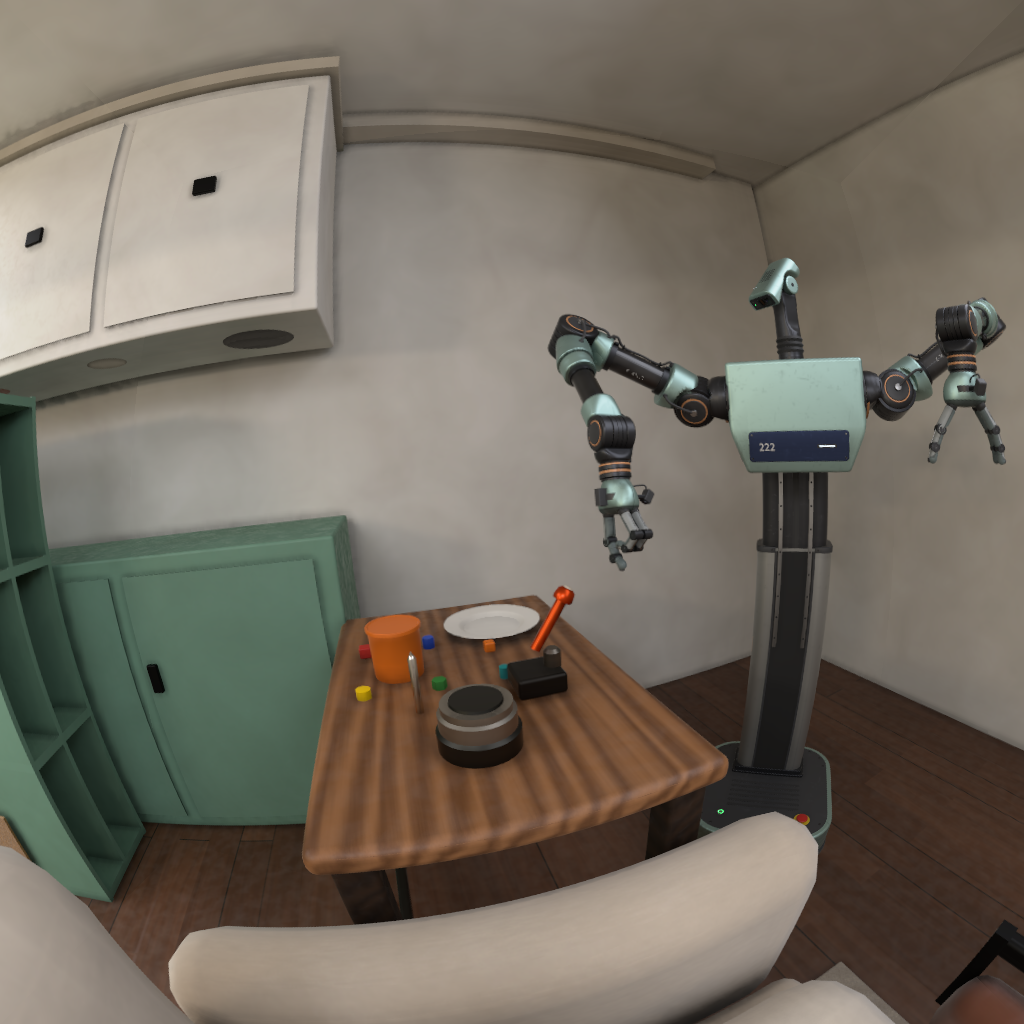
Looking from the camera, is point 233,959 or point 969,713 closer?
point 233,959

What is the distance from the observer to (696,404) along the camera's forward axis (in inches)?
39.91

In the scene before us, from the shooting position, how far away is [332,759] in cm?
70.0

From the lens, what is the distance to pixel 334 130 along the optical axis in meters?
1.48

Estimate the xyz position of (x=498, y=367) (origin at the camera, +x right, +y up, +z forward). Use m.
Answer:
(-0.056, 0.600, 1.960)

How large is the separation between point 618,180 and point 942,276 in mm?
1602

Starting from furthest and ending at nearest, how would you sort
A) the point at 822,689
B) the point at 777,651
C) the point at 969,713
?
the point at 822,689 > the point at 969,713 > the point at 777,651

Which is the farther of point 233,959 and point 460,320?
point 460,320

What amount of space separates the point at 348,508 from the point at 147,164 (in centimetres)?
155.1

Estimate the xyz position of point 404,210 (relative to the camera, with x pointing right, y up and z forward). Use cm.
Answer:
(-46.0, 129.0, 177.3)

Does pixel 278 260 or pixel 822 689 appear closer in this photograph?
pixel 278 260

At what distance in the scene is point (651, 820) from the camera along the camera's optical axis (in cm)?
70.1

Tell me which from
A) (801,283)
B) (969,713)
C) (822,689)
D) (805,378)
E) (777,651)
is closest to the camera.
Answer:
(805,378)

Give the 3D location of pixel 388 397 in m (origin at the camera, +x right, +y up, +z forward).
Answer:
(-0.492, 0.456, 1.859)

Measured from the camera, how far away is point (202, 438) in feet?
5.49

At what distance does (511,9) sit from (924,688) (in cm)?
323.7

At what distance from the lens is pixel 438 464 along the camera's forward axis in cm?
194.2

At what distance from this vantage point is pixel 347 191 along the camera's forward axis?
5.565ft

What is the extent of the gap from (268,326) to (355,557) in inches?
37.97

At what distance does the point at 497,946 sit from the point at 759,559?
1088mm

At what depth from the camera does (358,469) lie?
186.1 centimetres

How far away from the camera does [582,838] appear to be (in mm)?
1343

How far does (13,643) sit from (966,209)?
3.70 metres
